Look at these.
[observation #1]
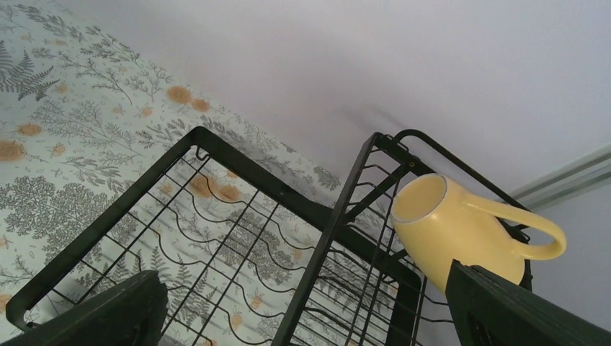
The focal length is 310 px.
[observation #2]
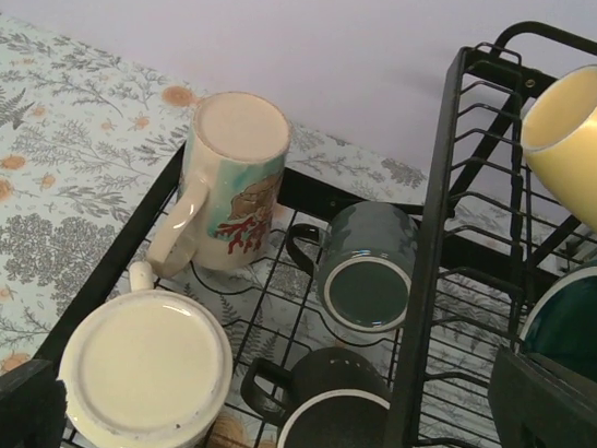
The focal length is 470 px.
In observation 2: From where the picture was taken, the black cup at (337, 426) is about 270 mm away.
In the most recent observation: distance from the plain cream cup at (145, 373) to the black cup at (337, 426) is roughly 117 mm
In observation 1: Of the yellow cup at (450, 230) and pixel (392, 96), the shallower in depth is the yellow cup at (450, 230).
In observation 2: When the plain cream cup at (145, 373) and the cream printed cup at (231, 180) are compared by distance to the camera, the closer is the plain cream cup.
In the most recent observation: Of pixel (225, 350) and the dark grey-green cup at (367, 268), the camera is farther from the dark grey-green cup at (367, 268).
